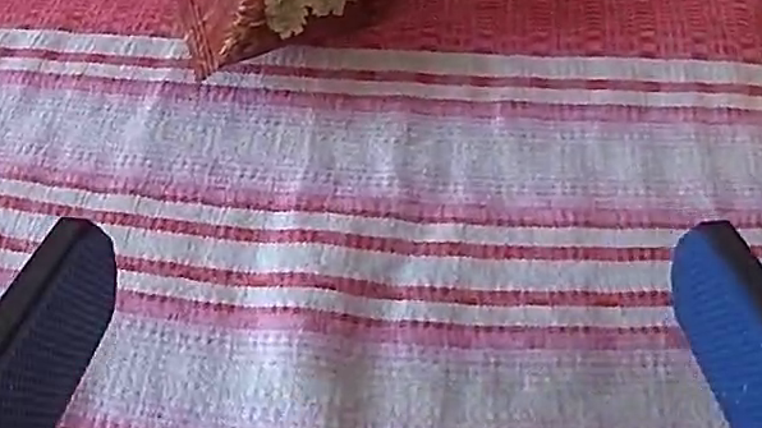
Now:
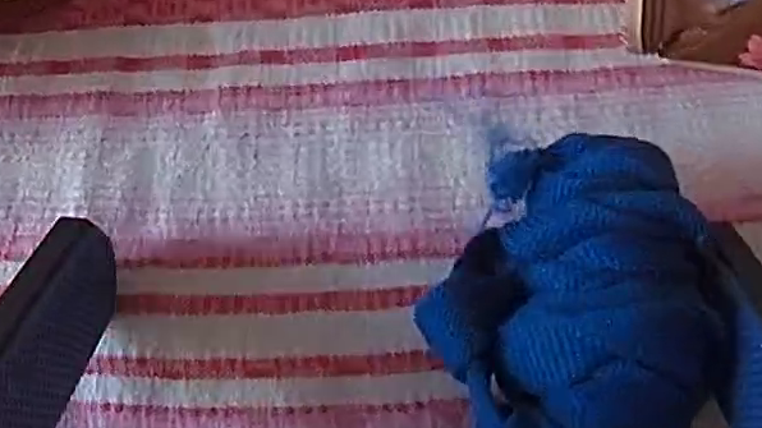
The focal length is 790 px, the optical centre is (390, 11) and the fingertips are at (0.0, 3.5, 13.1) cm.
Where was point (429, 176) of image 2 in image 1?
[659, 173]
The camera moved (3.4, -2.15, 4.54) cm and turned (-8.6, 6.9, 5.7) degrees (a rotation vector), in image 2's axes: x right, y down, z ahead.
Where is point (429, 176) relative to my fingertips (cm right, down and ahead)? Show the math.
In image 1: (659, 173)
Lens distortion: noticeable, but triangulation still works here
With the camera's turn undone = (659, 173) rotated by (8.6, -6.9, -5.7) degrees = (561, 28)
Disparity in y = 28 - 176 = -148 px
Pixels from centre = 28 - 11 = 17 px
Depth = (focal length · move down - pixels from centre · move ahead) / disparity = (790 · (-2.15) - 17 · 4.54) / (-148) = (-1698.5 - 77.18) / (-148) = -1775.68 / (-148) = 12.0 cm
Right of the camera = (x - centre x) · depth / focal length = (429 - 390) · 12.0 / 790 = 0.6 cm
Down from the camera = (y - centre y) · depth / focal length = (176 - 11) · 12.0 / 790 = 2.5 cm
From the fingertips = (right, down, depth) - fingertips = (0.6, 2.5, 12.0) - (0.0, 3.5, 13.1) = (0.6, -1.0, -1.1) cm
Between the fingers? maybe
